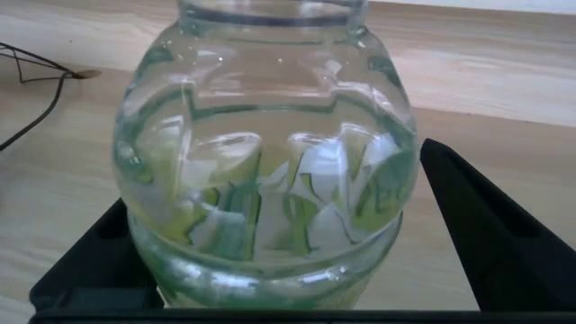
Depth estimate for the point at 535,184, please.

The point at 535,184 sits about 320 millimetres away.

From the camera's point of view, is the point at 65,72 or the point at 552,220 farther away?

The point at 65,72, I'd say.

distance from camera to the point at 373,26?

It's roughly 404 millimetres from the lens.

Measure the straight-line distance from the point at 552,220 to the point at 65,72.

approx 741 millimetres

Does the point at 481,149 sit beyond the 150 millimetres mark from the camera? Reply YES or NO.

YES

